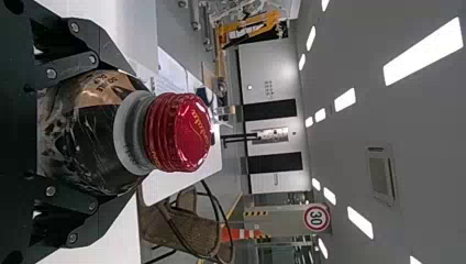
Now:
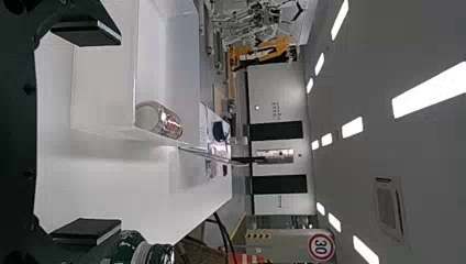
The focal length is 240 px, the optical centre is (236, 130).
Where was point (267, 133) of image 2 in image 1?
[261, 113]
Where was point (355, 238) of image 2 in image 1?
[349, 208]
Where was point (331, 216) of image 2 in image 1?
[326, 190]
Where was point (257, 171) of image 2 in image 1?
[253, 150]
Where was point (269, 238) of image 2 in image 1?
[267, 214]
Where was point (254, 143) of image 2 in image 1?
[248, 123]
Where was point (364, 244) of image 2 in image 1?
[357, 213]
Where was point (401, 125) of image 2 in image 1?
[394, 92]
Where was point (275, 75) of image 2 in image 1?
[266, 53]
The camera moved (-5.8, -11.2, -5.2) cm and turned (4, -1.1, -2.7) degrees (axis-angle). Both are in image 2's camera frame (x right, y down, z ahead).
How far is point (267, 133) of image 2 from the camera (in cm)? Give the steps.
Same point in image 1: (261, 113)
Lens distortion: small
Without the rotation = (261, 113) rotated by (-4, 1.1, 2.7) degrees = (266, 131)
Disparity in y = 131 − 133 = -2 px, too small to triangulate
Depth by eye ≈ 1036.7 cm
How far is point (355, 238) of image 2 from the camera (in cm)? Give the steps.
Same point in image 1: (349, 208)
Lens distortion: small
Without the rotation = (349, 208) rotated by (-4, 1.1, 2.7) degrees = (353, 233)
Disparity in y = 233 − 238 = -5 px, too small to triangulate
Depth by eye ≈ 501.2 cm
